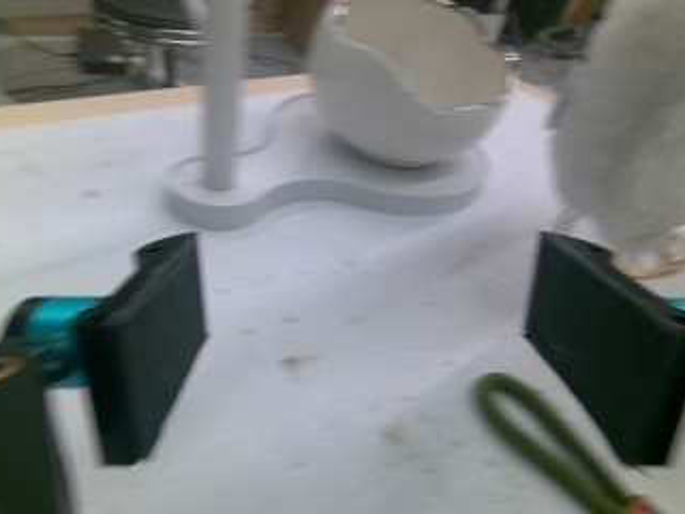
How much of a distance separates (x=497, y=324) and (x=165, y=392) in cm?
19.6

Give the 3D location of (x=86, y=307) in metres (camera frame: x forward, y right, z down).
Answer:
(0.077, -0.044, 0.009)

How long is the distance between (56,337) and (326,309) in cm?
15.8

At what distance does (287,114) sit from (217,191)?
129 mm

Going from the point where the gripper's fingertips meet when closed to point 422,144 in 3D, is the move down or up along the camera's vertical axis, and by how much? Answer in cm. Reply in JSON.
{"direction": "up", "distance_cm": 7.7}

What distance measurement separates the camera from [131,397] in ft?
0.235

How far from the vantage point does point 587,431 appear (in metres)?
0.204

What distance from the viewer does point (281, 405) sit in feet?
0.593

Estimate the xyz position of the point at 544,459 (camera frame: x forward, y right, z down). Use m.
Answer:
(0.185, 0.079, 0.080)

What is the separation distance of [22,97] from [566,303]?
198.6 cm

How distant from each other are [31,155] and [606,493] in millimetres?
340

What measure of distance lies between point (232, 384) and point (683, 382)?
0.151 m

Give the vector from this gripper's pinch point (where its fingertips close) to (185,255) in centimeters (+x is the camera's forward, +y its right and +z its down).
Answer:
(-2.0, -3.7, -0.8)

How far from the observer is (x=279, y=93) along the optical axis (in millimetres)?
398

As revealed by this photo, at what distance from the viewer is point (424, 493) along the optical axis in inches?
6.57

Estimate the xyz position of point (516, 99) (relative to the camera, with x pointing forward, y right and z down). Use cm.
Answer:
(55.9, 20.7, -18.7)

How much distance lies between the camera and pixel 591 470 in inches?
7.31

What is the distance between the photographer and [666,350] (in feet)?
0.224

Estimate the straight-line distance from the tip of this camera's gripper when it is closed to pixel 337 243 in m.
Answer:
0.156

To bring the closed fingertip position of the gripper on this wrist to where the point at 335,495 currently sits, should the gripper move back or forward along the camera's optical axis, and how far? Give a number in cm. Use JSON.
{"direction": "forward", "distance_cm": 4.6}

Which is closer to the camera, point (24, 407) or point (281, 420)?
point (24, 407)

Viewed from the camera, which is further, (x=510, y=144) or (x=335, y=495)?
(x=510, y=144)

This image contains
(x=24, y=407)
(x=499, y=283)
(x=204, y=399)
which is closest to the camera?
(x=24, y=407)

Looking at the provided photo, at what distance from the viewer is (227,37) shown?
0.213 metres

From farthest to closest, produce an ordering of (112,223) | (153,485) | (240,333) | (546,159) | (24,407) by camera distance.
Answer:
(546,159) → (112,223) → (240,333) → (153,485) → (24,407)

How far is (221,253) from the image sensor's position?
0.241 m

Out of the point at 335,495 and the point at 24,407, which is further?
the point at 335,495
